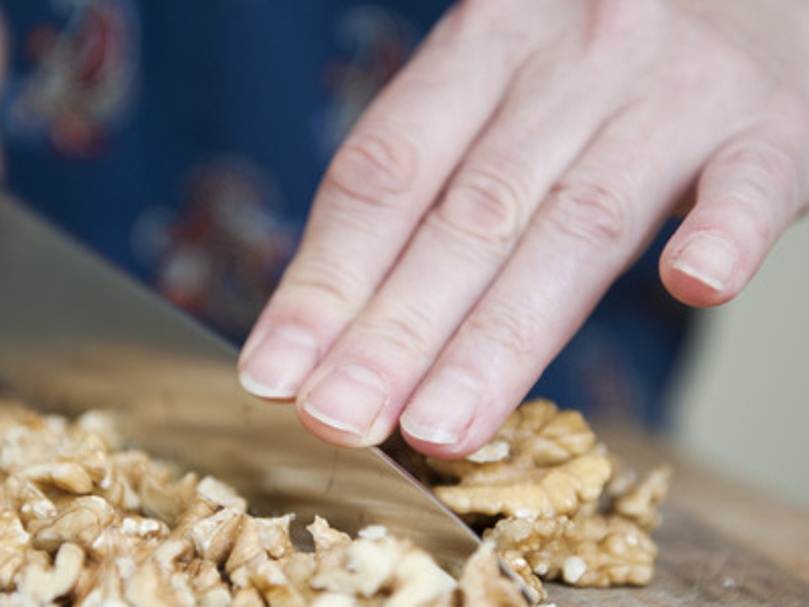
The knife sits 44.7 cm from the camera.
The depth of the walnut piece at column 528, row 468 is 41.8 cm.
In real life, the walnut piece at column 528, row 468 is about 3.4 cm long.
